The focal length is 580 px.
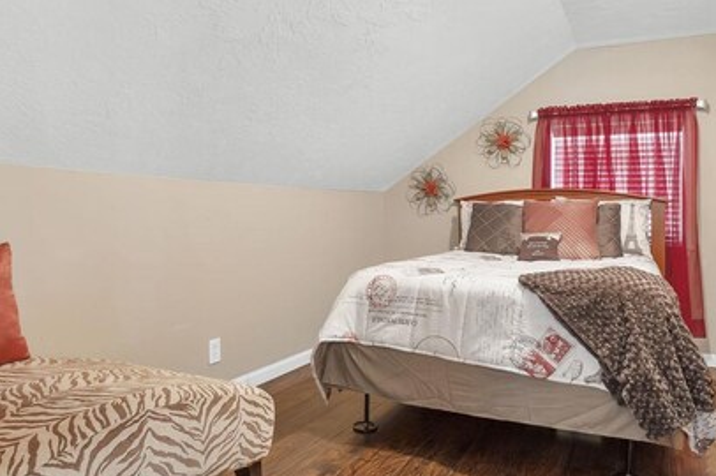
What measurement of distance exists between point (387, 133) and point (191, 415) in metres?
2.42

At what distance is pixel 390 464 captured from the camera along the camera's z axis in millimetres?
2266

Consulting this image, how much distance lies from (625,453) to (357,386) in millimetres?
1132

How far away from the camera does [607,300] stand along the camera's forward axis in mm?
2006

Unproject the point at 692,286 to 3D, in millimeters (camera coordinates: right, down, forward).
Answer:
(2165, 314, 3645)

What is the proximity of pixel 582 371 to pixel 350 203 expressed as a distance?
2504 millimetres

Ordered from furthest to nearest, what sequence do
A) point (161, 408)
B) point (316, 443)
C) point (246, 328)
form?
point (246, 328) → point (316, 443) → point (161, 408)

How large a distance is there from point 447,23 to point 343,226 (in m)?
1.71

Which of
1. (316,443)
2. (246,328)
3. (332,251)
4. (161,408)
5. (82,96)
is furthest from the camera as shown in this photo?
(332,251)

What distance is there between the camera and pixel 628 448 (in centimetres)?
206

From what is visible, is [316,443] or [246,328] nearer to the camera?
[316,443]

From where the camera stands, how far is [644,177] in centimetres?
380

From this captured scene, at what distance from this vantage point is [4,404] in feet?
5.15

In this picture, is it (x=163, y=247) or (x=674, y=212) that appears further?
(x=674, y=212)

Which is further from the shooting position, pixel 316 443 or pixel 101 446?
pixel 316 443

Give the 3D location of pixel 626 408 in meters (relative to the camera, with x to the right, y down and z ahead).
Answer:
(0.95, 0.60, 1.99)

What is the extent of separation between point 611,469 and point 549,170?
2393 millimetres

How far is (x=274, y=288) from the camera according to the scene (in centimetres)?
353

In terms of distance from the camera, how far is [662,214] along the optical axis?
3547 mm

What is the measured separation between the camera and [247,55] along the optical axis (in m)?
2.33

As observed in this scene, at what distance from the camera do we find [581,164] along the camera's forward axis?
3.98 meters

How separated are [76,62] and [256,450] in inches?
54.5

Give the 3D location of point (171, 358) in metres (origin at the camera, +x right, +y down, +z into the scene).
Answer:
(-0.87, 0.57, 2.82)
